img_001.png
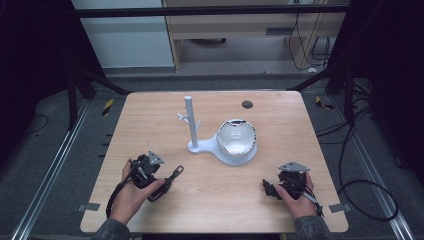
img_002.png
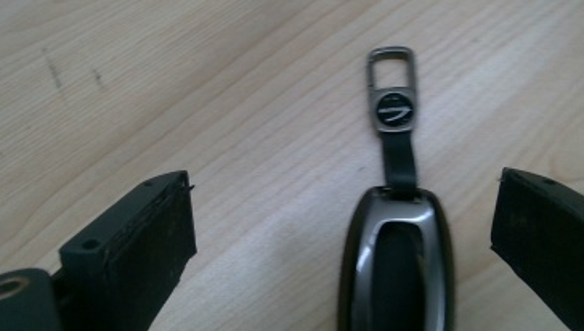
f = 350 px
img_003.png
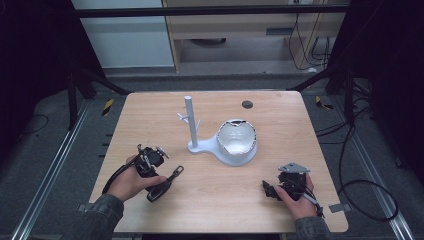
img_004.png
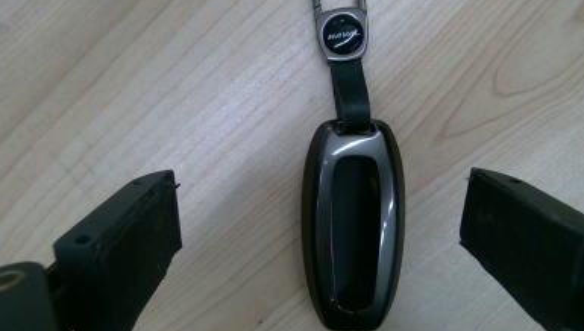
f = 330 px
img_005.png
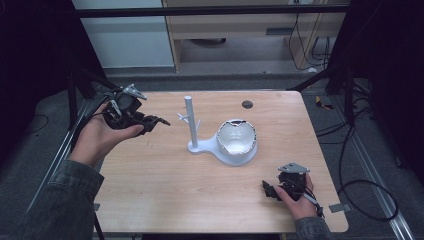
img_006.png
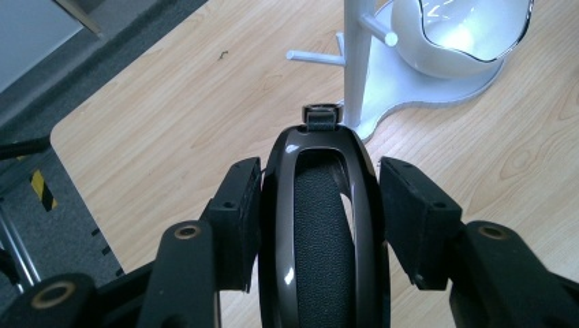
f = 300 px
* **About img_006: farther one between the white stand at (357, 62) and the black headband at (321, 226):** white stand
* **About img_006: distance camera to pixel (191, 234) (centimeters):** 6.9
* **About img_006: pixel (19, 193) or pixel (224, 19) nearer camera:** pixel (224, 19)
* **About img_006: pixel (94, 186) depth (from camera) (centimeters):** 40.7
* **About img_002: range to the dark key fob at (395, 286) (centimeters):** 12.0
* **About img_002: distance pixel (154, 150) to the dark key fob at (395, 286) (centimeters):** 12.5
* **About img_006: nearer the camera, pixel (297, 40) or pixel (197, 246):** pixel (197, 246)
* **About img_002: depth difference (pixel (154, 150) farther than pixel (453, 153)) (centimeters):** 2.7
